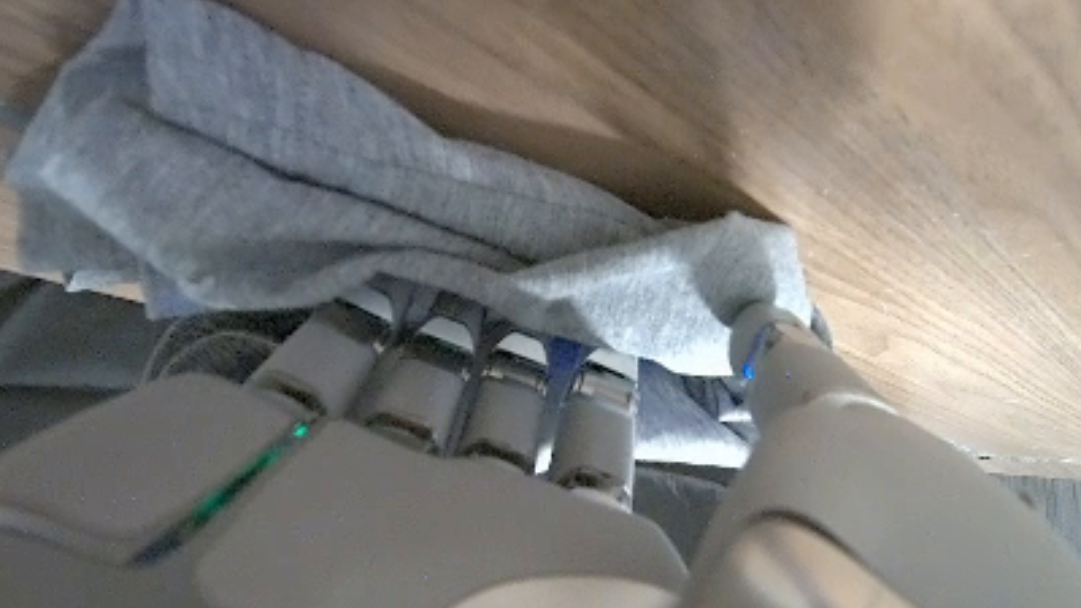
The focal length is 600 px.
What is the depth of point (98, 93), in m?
0.091
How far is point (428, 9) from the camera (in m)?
0.091
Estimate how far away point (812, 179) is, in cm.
12.4
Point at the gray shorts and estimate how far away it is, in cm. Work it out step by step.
Location: (371, 214)
Endpoints: (41, 102), (721, 375)
Size in the image = sqrt((721 - 41)^2 + (375 - 102)^2) = 733 px
True size ≈ 13.1 cm
Depth = focal length * true size / size in the image = 600 * 13.1 / 733 = 10.7 cm
